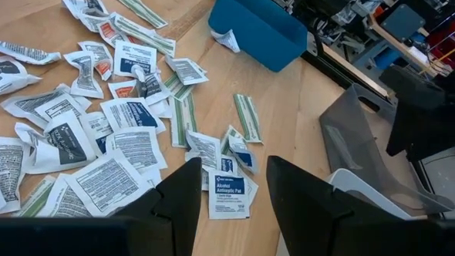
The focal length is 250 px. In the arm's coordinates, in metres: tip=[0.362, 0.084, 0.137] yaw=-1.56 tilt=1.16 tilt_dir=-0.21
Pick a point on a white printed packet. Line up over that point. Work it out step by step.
White printed packet: at (5, 152)
Where the gripper would land: (146, 251)
Gap right in the image ≈ -0.123 m
Gap up in the image ≈ 0.052 m
Image right, in the arm's axes = (cos(yaw), sin(yaw)) = (cos(-1.56), sin(-1.56)) = (0.011, -1.000)
Image up, in the arm's axes = (-sin(yaw), cos(yaw)) = (1.000, 0.011)
Move = gap right × image right + gap up × image up = -0.123 × (0.011, -1.000) + 0.052 × (1.000, 0.011) = (0.051, 0.124) m
Target = tip + move = (0.362, 0.084) + (0.051, 0.124) = (0.413, 0.208) m
Length of the move = √(0.051² + 0.124²) = 0.134 m
Already lined up (within 0.02 m)? 0.134 ≥ 0.02, so no
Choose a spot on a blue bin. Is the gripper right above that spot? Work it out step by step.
Blue bin: at (271, 33)
Where the gripper would land: (146, 251)
Gap right in the image ≈ 0.138 m
Gap up in the image ≈ 0.348 m
Image right, in the arm's axes = (cos(yaw), sin(yaw)) = (cos(-1.56), sin(-1.56)) = (0.011, -1.000)
Image up, in the arm's axes = (-sin(yaw), cos(yaw)) = (1.000, 0.011)
Move = gap right × image right + gap up × image up = 0.138 × (0.011, -1.000) + 0.348 × (1.000, 0.011) = (0.350, -0.134) m
Target = tip + move = (0.362, 0.084) + (0.350, -0.134) = (0.712, -0.050) m
Length of the move = √(0.350² + (-0.134)²) = 0.375 m
Lined up (within 0.02 m)? 0.375 ≥ 0.02, so no
